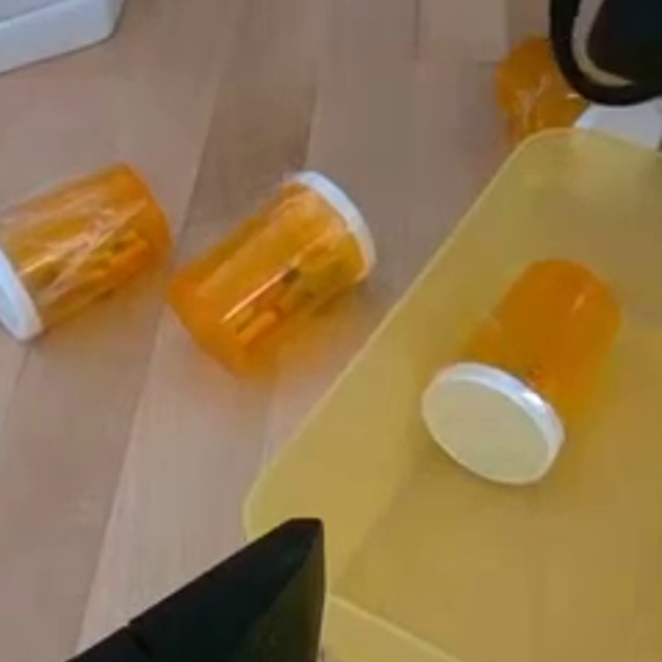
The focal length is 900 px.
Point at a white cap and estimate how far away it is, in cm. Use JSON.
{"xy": [497, 427], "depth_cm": 27.9}
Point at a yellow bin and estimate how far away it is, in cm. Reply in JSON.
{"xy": [497, 583], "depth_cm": 27.7}
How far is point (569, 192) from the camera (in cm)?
31.3
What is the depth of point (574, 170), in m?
0.308
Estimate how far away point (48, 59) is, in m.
0.456
